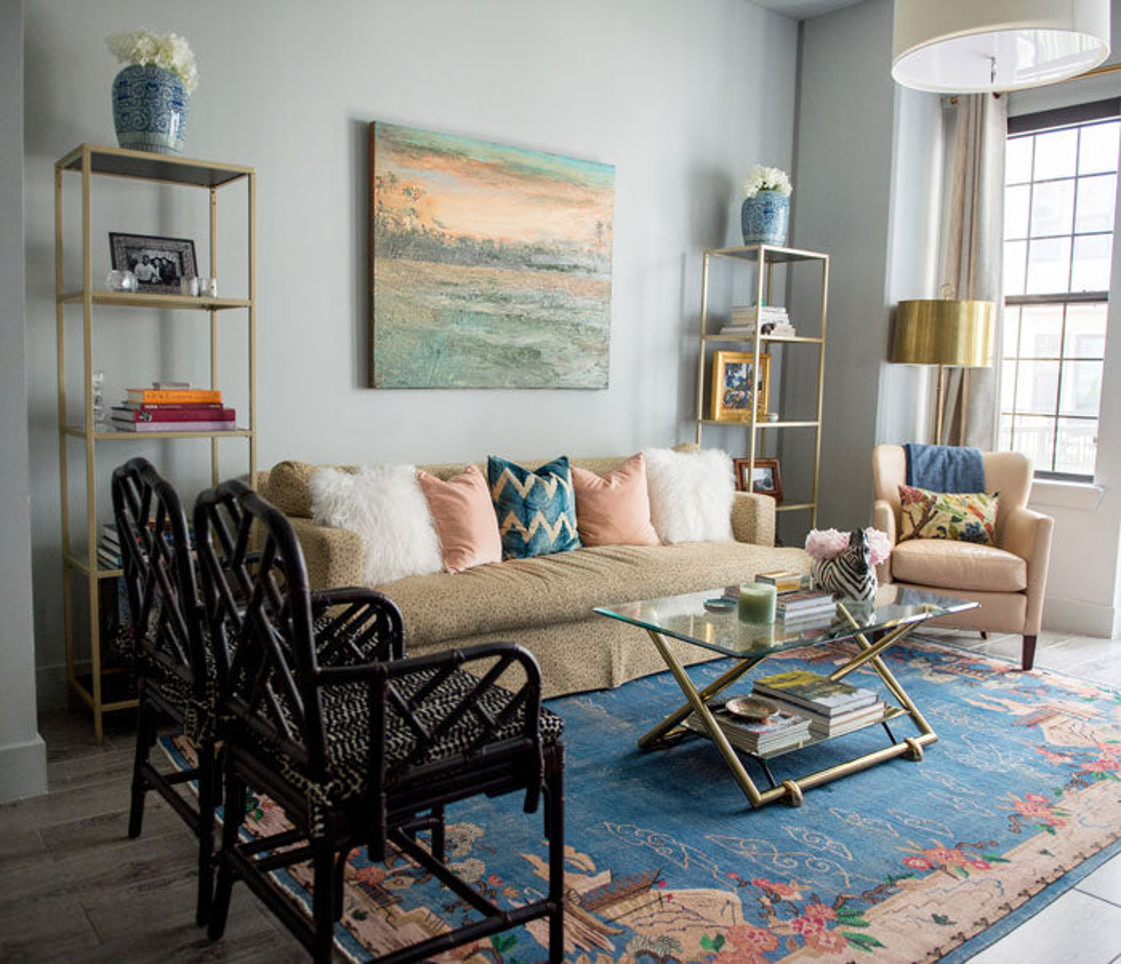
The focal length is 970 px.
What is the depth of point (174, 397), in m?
3.246
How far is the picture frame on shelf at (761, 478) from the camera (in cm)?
534.4
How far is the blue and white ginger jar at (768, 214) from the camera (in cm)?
501.6
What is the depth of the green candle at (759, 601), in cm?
298.2
